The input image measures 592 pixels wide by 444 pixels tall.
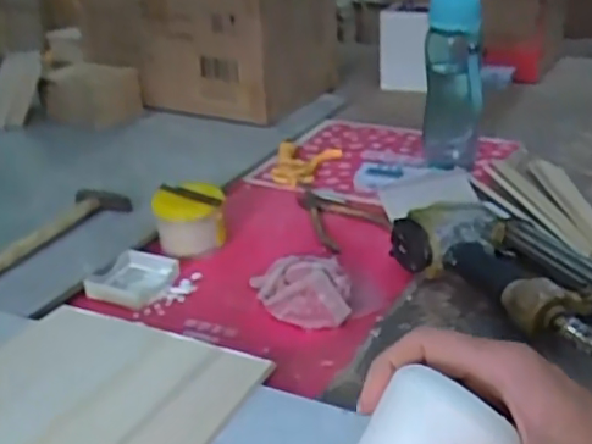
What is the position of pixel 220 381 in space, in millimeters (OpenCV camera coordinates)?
(-61, 129, 584)

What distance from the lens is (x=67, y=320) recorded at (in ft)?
2.18

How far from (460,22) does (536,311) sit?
454 mm

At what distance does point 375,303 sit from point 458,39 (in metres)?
0.41

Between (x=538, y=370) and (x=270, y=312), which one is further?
(x=270, y=312)

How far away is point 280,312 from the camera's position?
0.69m

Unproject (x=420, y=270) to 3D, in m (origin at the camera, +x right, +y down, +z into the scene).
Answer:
(0.126, 0.049, 0.717)

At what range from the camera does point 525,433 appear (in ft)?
0.97

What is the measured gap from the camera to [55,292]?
0.73m

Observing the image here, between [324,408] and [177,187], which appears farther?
[177,187]

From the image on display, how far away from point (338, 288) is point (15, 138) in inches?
27.54

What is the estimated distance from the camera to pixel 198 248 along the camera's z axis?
2.672 ft

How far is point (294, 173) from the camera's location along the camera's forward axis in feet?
3.22

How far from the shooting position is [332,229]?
0.86 meters

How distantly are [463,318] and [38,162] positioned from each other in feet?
2.29

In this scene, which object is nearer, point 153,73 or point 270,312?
point 270,312

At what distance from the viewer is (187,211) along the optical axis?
2.615 feet

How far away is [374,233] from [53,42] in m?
0.86

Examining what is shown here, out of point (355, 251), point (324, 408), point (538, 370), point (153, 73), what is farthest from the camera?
point (153, 73)

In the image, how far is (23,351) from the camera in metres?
0.64

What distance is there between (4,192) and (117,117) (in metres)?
0.24

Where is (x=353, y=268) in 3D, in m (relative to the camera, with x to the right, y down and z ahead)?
(0.066, 0.054, 0.823)

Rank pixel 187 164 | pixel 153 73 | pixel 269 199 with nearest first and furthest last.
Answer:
pixel 269 199
pixel 187 164
pixel 153 73
